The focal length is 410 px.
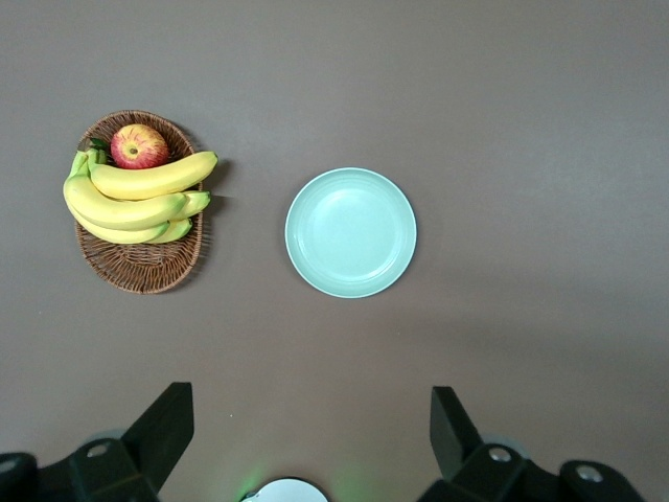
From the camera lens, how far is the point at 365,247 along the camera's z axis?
25.05 inches

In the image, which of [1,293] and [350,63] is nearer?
[350,63]

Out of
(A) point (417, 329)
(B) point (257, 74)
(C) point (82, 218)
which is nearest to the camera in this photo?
(C) point (82, 218)

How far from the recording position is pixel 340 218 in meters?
0.633

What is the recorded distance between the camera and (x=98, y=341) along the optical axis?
697mm

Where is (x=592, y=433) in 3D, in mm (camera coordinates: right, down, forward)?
(420, 294, 662)

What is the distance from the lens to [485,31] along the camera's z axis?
0.582 metres

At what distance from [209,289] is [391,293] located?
298 millimetres

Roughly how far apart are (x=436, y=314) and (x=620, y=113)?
1.314 feet

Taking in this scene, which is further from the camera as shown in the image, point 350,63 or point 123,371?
point 123,371

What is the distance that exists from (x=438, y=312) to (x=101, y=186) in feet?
1.745

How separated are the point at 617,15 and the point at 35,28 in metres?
0.861

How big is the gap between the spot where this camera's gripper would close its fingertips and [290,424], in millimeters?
585

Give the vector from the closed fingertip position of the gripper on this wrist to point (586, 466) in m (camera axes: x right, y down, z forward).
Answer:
(0.071, -0.011, -0.067)

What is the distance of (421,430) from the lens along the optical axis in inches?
26.90

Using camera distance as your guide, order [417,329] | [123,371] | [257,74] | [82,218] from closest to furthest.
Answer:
[82,218] → [257,74] → [417,329] → [123,371]

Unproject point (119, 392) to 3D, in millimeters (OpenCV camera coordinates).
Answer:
(-385, 242, 710)

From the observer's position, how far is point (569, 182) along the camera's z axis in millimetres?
606

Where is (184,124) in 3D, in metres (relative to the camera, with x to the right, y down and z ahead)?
(-0.239, -0.203, 0.628)

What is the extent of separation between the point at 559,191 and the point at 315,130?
38.3 cm

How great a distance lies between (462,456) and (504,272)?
567mm

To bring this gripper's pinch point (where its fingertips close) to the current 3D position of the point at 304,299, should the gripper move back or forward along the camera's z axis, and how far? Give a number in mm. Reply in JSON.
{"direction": "forward", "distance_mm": 497}

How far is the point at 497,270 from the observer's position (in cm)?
63.3

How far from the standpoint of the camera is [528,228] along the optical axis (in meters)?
0.620

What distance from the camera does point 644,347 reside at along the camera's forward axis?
2.088ft

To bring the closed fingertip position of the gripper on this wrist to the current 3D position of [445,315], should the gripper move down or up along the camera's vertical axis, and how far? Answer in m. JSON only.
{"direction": "down", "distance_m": 0.034}

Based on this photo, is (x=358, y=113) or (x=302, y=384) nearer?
(x=358, y=113)
